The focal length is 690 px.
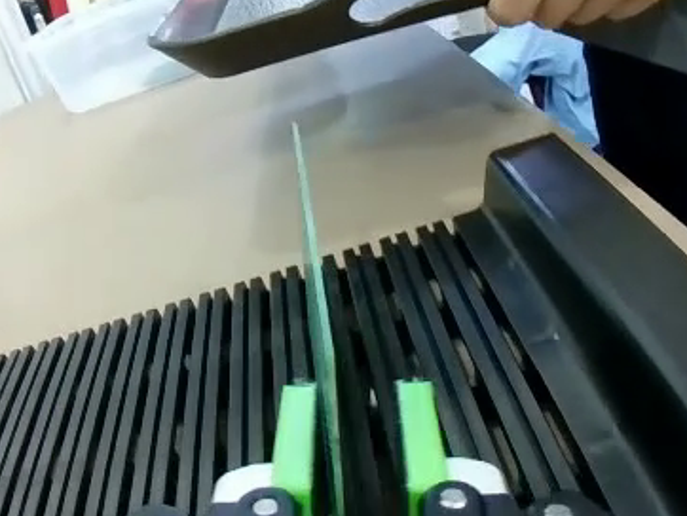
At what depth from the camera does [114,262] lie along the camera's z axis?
37.7cm

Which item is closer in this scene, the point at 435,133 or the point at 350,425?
the point at 350,425

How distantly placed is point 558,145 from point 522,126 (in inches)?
5.22

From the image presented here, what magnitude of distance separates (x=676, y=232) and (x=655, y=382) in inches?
4.84

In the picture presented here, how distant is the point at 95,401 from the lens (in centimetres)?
23.7

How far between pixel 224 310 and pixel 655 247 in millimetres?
167

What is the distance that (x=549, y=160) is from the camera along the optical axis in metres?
0.247

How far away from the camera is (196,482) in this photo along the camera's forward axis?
19.7 centimetres

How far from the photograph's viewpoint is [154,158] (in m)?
0.520

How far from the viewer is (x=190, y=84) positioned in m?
0.713

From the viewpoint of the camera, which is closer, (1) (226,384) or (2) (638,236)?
(2) (638,236)

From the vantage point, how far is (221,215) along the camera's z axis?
0.391 m

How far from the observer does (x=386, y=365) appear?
22.2 centimetres

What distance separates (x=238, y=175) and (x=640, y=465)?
334 millimetres

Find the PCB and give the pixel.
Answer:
(314, 334)

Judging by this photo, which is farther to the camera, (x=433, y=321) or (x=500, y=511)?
(x=433, y=321)

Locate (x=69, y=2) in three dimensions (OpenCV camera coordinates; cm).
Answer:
(-81.8, -75.2, 183.1)

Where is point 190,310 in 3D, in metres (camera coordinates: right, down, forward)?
(-0.064, 0.022, 0.282)
